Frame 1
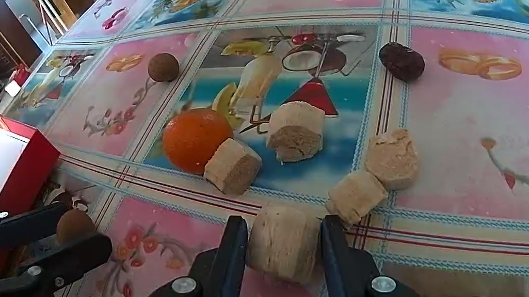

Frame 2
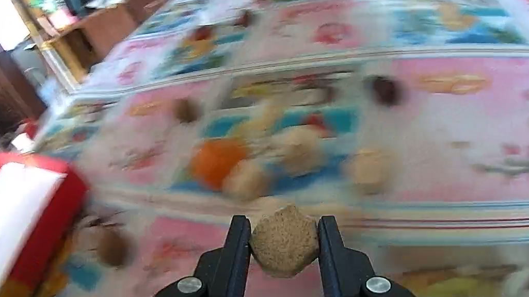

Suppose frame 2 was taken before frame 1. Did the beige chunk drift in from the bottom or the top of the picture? The bottom
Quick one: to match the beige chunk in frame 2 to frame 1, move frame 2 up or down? Up
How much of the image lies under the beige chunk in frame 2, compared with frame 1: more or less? Less
